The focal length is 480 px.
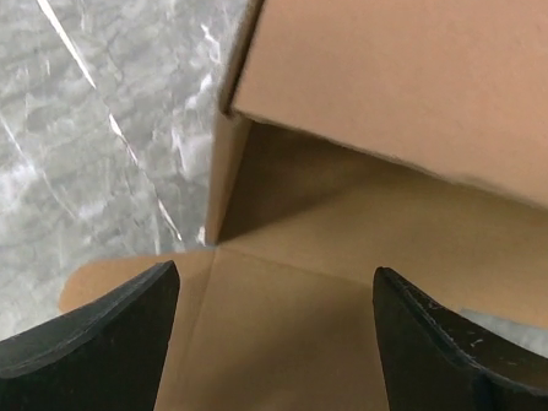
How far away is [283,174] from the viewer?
19.6 centimetres

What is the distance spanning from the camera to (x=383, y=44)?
3.97 inches

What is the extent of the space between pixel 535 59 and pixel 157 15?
158mm

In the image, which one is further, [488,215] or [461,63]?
[488,215]

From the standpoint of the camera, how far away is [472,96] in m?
0.100

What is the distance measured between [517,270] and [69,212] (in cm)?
18.3

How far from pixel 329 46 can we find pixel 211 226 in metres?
0.091

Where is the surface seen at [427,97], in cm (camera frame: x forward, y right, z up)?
(9.8, 3.2, 2.2)

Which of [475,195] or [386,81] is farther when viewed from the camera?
[475,195]

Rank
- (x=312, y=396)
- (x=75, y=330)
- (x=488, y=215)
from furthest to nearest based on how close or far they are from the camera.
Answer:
(x=488, y=215) > (x=312, y=396) > (x=75, y=330)

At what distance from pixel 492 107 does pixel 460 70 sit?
0.010m

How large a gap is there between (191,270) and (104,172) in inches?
2.01

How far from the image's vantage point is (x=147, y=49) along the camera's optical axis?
0.205 m

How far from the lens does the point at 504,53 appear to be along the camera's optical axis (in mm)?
105

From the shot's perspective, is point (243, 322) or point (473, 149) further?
point (243, 322)

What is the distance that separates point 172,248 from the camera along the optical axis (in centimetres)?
18.3

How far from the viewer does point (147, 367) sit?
0.399ft

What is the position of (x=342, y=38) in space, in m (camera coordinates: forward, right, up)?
(0.100, 0.014, 0.035)

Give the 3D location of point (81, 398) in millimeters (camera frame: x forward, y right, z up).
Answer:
(85, -34, -34)

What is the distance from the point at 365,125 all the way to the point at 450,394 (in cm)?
5.1

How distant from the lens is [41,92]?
0.632ft

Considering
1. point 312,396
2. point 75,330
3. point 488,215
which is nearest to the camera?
point 75,330

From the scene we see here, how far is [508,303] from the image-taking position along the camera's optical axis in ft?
0.639
